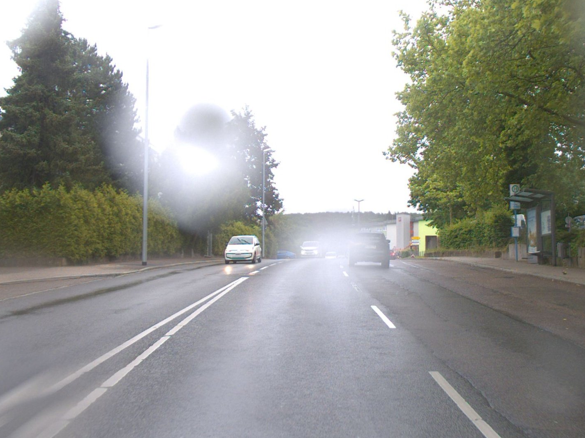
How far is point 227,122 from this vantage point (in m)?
72.5

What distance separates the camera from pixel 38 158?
28404mm

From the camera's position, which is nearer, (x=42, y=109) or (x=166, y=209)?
(x=42, y=109)

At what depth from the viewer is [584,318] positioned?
11.0 meters

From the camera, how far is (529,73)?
2222cm

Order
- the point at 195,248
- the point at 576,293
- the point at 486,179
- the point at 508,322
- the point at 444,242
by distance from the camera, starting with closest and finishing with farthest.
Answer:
the point at 508,322 → the point at 576,293 → the point at 486,179 → the point at 195,248 → the point at 444,242

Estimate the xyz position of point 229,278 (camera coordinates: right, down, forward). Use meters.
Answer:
(-1.84, 1.67, 19.46)

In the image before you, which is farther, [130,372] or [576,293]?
[576,293]

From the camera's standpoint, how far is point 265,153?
71.4m

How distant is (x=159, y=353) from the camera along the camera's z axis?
7.80 m

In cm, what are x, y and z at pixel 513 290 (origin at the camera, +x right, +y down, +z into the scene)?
(550, 171, 1638)

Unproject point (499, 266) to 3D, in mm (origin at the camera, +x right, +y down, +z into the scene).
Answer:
(8552, 1882, 27141)

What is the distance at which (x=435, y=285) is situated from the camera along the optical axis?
1782cm

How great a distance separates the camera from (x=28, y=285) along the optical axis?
16729mm

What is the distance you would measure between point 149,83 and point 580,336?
77.2 ft

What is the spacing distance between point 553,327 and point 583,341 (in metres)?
1.39

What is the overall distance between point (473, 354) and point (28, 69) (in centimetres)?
2835

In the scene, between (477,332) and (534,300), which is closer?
(477,332)

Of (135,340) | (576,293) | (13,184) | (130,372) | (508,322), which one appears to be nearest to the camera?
(130,372)

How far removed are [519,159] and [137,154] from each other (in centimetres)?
2373

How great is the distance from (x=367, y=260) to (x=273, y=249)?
48.8 m

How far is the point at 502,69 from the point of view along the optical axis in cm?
1852

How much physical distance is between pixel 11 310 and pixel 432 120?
1527 cm
